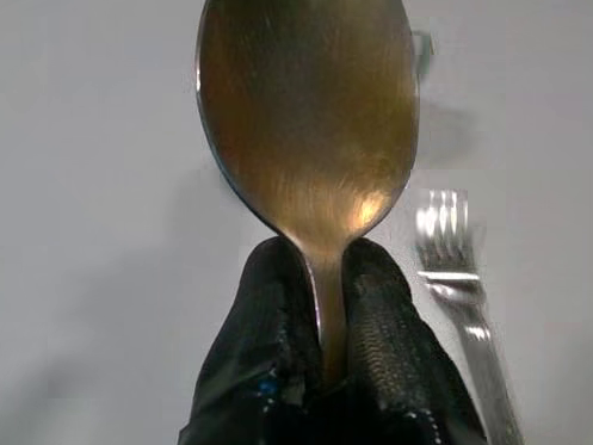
Operator: What's the distance to the spoon seen at <309, 96> from the camera position in inches? Round it.
Robot: 4 inches
Operator: Estimate the camera's range to the point at <45, 254>. (Unit: inches) Round it.
Robot: 9 inches
Operator: For this image, is the camera closer to the point at <346, 115> or not, when compared with the point at <159, 252>? (Y/N)
Robot: Y
Operator: How far from the camera would you say the point at <19, 286> is in inches? Round it.
Robot: 8 inches
Operator: Distance, the point at <555, 270> to the spoon seen at <309, 96> in inches? Round it.
Robot: 7 inches
Operator: Need depth of the point at <286, 25> from the camera. (Unit: inches) Round it.
Robot: 4 inches
